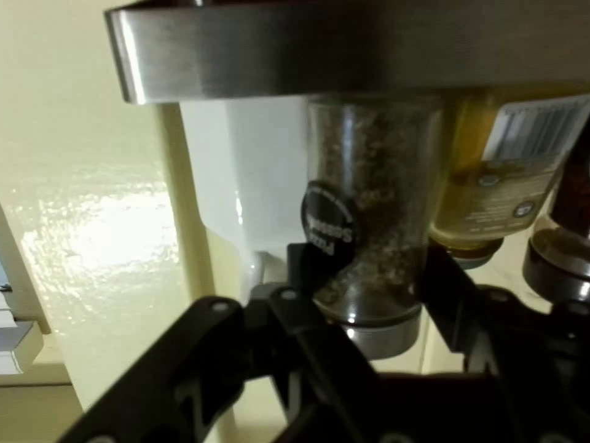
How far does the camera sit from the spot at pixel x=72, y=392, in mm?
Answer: Looks like 447 mm.
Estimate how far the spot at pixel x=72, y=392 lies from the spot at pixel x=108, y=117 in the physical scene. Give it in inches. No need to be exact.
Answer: Around 14 in, point to point.
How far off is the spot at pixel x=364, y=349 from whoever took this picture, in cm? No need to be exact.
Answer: The camera is 15 cm from the spot at pixel x=364, y=349.
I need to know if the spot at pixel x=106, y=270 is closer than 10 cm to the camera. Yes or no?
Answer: No
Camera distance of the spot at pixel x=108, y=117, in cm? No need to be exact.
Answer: Roughly 19 cm from the viewpoint.
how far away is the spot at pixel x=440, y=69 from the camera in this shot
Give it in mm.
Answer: Somewhere near 127 mm.
